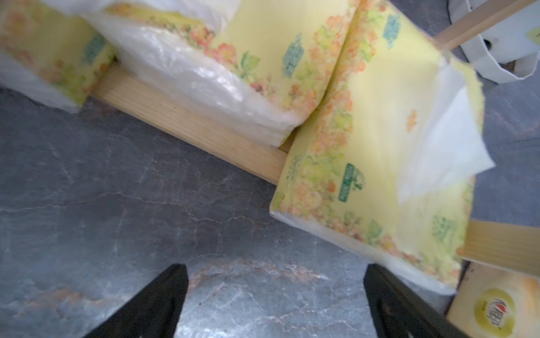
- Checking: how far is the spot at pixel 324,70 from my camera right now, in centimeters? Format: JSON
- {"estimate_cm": 8.9}
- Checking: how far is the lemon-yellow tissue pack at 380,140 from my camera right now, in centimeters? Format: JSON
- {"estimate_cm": 9.0}
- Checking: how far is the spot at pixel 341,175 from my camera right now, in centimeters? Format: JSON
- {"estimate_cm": 8.0}
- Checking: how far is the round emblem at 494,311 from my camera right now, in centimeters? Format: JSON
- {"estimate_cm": 16.6}
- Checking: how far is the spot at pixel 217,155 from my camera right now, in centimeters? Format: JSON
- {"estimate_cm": 11.3}
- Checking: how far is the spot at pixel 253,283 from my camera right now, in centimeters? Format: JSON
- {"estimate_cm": 13.1}
